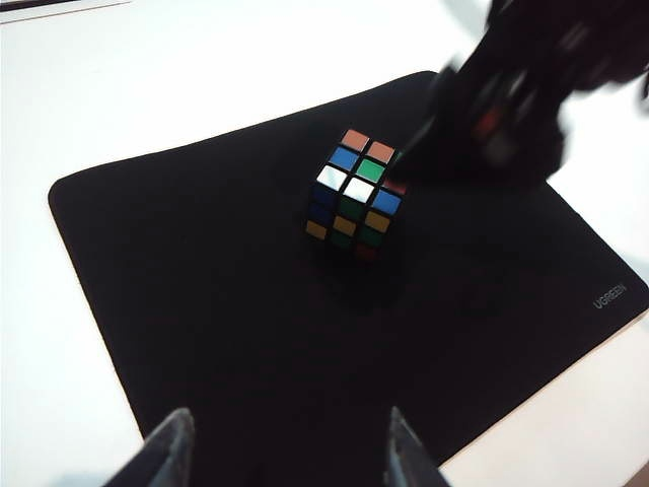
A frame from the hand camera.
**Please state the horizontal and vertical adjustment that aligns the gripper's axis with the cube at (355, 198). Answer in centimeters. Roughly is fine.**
Right: 2 centimeters, down: 3 centimeters

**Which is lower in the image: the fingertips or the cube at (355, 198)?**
The fingertips

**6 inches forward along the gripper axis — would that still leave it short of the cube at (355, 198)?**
Yes

